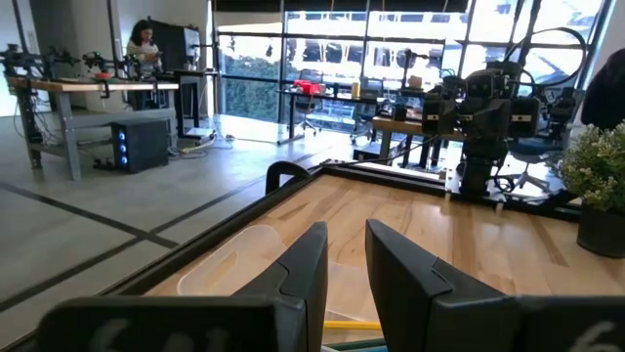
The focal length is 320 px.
1. For this image, determine the depth of the yellow pencil. No need to be exact. Write numbers in words.
three hundred twenty-seven millimetres
2. Relative to the gripper, how far over to the left or right is the yellow pencil? No need to be exact. Write numbers in words.
forty-five millimetres to the right
